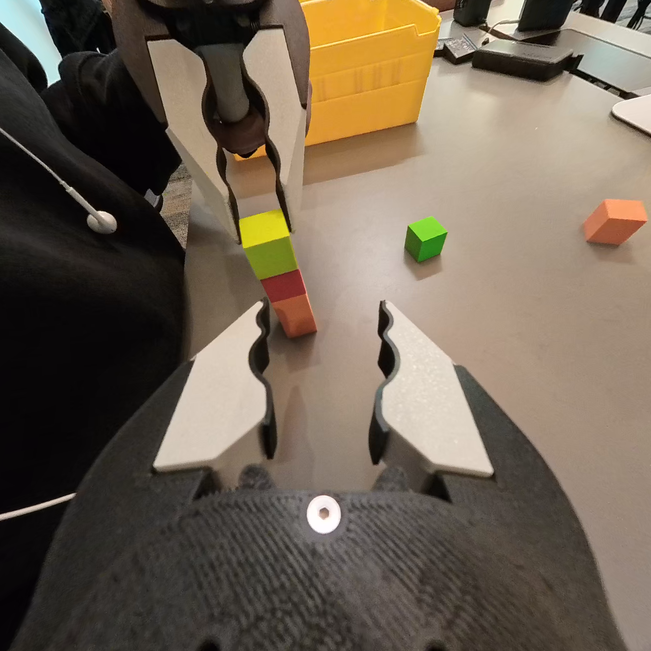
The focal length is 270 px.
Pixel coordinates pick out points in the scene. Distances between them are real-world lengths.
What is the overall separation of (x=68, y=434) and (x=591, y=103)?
25.27 inches

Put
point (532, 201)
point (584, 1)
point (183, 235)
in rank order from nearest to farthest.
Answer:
point (532, 201), point (183, 235), point (584, 1)

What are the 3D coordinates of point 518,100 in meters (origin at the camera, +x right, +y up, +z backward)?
(0.276, 0.321, -0.389)

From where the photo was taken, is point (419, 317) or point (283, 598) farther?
point (419, 317)

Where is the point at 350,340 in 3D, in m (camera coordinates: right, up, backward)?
(0.020, -0.012, -0.222)

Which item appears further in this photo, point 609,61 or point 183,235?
point 183,235

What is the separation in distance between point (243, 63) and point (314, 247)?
0.15 m

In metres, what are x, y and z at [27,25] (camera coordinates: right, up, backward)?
(-3.187, 3.212, -2.926)

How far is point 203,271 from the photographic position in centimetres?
28.6

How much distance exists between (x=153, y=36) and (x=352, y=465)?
25.8 centimetres

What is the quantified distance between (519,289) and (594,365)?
0.07 meters

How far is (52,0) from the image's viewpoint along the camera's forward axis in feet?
4.79

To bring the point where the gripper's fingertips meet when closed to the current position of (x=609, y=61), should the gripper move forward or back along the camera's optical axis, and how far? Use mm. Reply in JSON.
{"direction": "forward", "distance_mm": 263}

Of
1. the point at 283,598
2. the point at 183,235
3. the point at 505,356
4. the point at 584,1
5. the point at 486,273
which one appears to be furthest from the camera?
the point at 584,1

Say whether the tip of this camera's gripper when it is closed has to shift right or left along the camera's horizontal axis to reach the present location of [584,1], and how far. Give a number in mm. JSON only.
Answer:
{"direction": "right", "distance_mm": 1684}

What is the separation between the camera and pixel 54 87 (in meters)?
0.24

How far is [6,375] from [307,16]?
587 millimetres

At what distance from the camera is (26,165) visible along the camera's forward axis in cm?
16.9

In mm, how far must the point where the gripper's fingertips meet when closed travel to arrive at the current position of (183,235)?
1585

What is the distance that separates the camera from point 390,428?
0.229 ft

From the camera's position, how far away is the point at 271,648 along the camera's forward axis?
1.44 inches

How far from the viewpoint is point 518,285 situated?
0.751 feet

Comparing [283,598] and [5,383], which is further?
[5,383]

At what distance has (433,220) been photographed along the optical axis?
0.25m

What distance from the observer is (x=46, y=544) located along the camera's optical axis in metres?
0.14

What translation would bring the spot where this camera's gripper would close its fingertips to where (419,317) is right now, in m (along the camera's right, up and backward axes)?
(0.078, -0.008, -0.072)

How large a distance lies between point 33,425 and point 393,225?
1.007 feet
